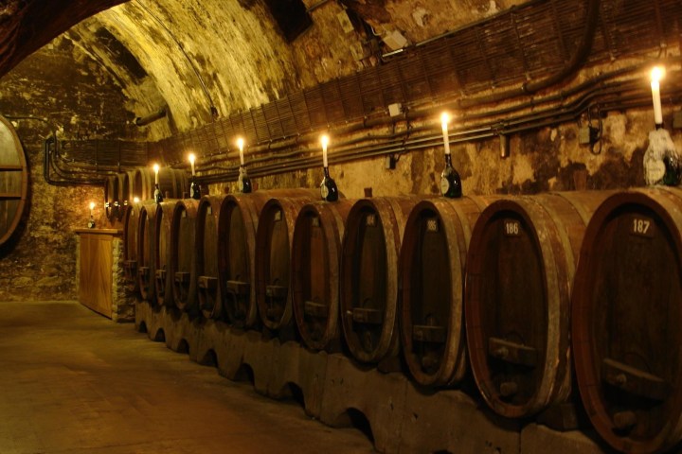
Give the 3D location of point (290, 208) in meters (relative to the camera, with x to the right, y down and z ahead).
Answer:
(-0.35, -0.13, 5.18)

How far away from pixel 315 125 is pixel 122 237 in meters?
3.38

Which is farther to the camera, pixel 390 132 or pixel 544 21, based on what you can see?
pixel 390 132

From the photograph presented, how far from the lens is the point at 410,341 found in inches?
150

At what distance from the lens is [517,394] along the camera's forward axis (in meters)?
3.16

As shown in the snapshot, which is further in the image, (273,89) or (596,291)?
(273,89)

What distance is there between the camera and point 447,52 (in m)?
5.25

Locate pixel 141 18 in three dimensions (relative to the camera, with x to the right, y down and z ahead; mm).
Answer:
(-2596, -2719, 9695)

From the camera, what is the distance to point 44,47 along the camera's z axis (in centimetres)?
1170

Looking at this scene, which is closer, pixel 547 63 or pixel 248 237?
pixel 547 63

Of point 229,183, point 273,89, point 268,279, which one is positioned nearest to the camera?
point 268,279

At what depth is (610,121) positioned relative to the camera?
3.97m

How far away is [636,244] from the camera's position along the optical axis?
2.60 m

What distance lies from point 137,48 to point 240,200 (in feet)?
20.4

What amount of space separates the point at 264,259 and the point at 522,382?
8.64ft

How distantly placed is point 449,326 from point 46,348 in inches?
209

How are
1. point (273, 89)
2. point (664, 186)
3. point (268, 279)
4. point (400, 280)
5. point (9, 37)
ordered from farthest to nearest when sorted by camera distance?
point (273, 89) → point (268, 279) → point (400, 280) → point (9, 37) → point (664, 186)

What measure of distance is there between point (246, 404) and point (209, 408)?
279mm

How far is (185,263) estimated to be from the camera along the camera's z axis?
273 inches

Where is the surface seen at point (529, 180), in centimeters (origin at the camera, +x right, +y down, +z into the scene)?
(116, -29, 456)

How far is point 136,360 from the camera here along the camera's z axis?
6.84 metres

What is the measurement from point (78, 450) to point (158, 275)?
346 cm

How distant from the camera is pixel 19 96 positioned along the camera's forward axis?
11.7 meters
